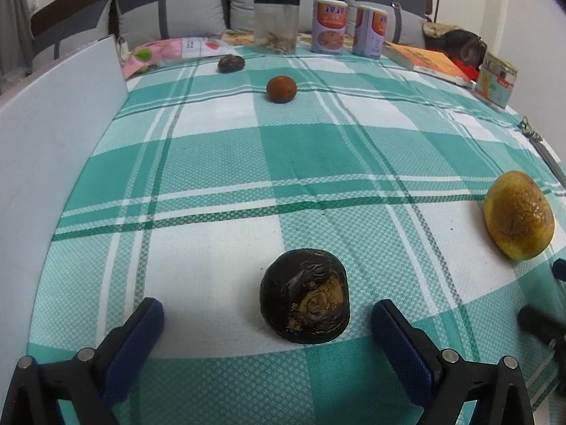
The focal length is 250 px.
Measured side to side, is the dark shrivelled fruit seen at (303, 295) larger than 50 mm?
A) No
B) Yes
A
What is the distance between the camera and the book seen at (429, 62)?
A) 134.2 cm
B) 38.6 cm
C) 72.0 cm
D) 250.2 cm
B
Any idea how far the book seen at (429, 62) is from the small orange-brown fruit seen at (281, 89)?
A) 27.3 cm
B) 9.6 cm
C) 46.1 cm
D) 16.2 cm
C
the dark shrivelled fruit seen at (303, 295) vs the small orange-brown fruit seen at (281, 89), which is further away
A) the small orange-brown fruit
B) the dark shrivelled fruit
A
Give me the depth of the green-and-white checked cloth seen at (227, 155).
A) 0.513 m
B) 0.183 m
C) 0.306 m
B
